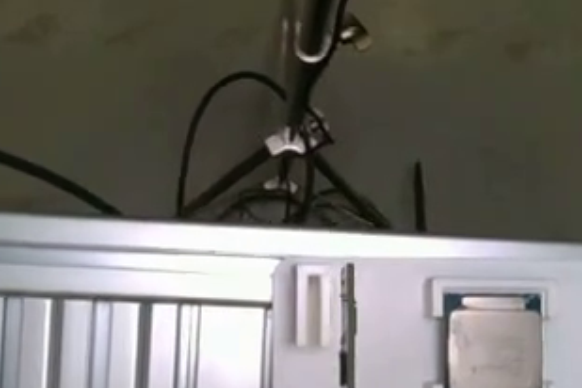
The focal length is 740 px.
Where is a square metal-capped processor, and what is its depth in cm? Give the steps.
Pixel: (494, 332)
Edges: (447, 352), (541, 352)
Apparent size = 541 - 447 = 94 px
Real size: about 4.2 cm
Depth = focal length * real size / apparent size = 740 * 4.2 / 94 = 33.1 cm
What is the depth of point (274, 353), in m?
0.337
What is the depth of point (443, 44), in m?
1.245
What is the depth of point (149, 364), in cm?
34.0
